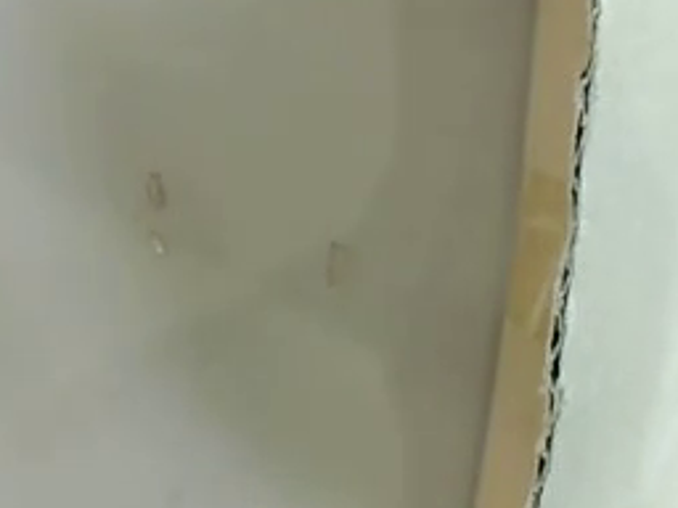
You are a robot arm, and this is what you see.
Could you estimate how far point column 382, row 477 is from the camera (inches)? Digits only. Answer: 11.8
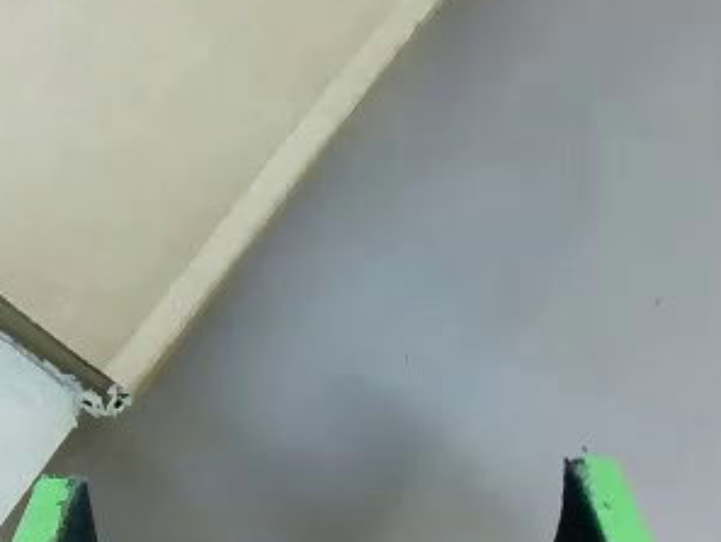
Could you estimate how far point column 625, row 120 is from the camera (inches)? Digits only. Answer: 11.4
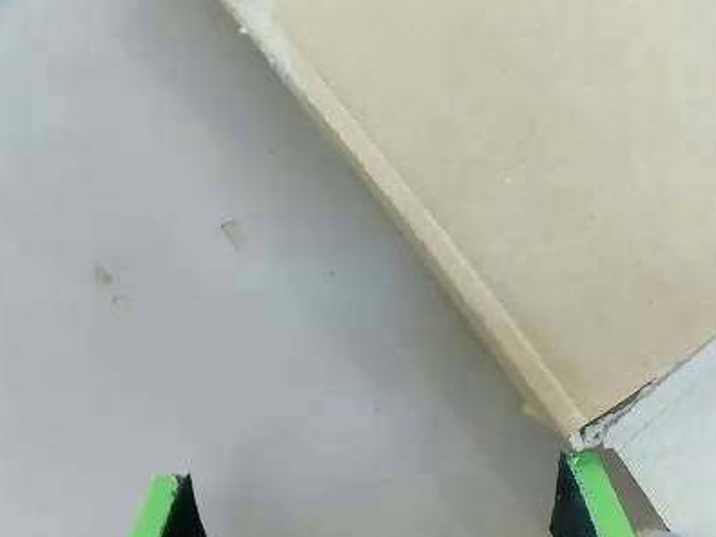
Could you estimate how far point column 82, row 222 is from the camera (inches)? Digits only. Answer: 10.6
